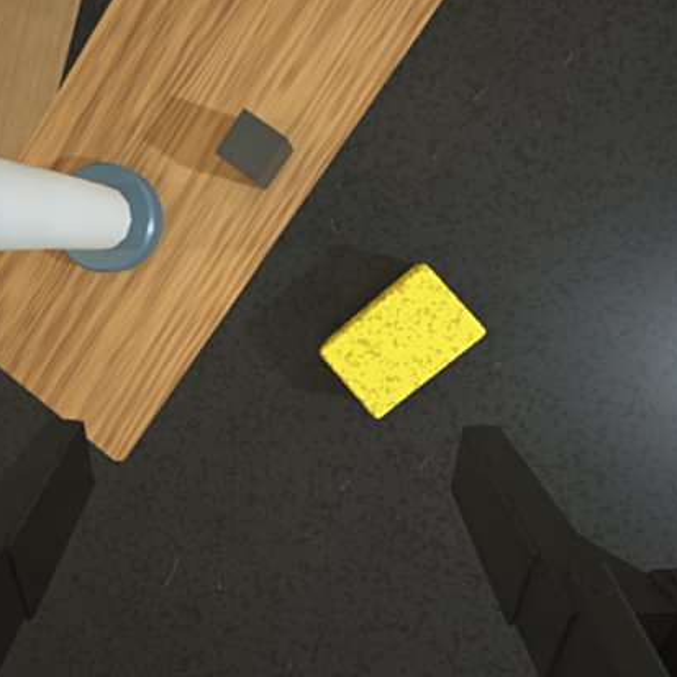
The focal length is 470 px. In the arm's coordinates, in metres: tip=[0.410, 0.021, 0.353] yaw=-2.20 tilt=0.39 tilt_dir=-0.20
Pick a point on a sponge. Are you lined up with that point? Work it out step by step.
Sponge: at (400, 340)
Going straight down, the gripper lands at: (332, 322)
Offset right in the picture: about 0.050 m
Offset up in the picture: about -0.006 m
Picture right, in the arm's axes = (cos(yaw), sin(yaw)) = (cos(-2.20), sin(-2.20)) = (-0.589, -0.808)
Picture up, in the arm's axes = (-sin(yaw), cos(yaw)) = (0.808, -0.589)
Move = offset right * picture right + offset up * picture up = 0.050 * (-0.589, -0.808) + (-0.006) * (0.808, -0.589) = (-0.034, -0.037) m
New position = tip + move = (0.410, 0.021) + (-0.034, -0.037) = (0.376, -0.016) m
Length of the move = sqrt((-0.034)^2 + (-0.037)^2) = 0.050 m
Lined up (within 0.02 m)? 0.050 >= 0.02, so no
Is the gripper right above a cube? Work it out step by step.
Cube: at (254, 149)
Going straight down, the gripper lands at: (332, 322)
Offset right in the picture: about -0.056 m
Offset up in the picture: about 0.128 m
Picture right, in the arm's axes = (cos(yaw), sin(yaw)) = (cos(-2.20), sin(-2.20)) = (-0.589, -0.808)
Picture up, in the arm's axes = (-sin(yaw), cos(yaw)) = (0.808, -0.589)
Move = offset right * picture right + offset up * picture up = -0.056 * (-0.589, -0.808) + 0.128 * (0.808, -0.589) = (0.136, -0.030) m
New position = tip + move = (0.410, 0.021) + (0.136, -0.030) = (0.546, -0.009) m
Length of the move = sqrt(0.136^2 + (-0.030)^2) = 0.139 m
Lined up (within 0.02 m)? 0.139 >= 0.02, so no
